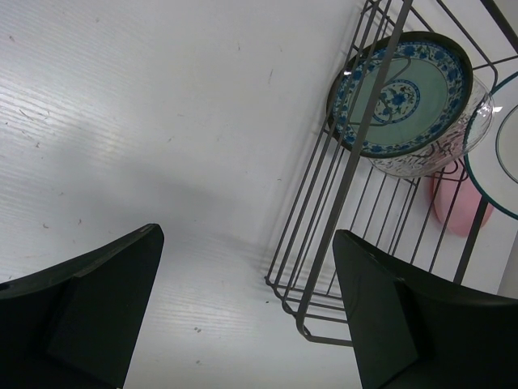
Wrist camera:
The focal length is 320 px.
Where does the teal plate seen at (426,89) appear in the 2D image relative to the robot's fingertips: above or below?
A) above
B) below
A
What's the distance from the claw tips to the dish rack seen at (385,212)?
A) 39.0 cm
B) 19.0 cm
A
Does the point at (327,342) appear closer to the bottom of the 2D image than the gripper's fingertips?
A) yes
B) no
A
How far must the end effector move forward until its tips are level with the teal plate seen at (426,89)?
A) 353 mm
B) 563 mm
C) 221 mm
C
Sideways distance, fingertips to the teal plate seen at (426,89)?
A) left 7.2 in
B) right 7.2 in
B
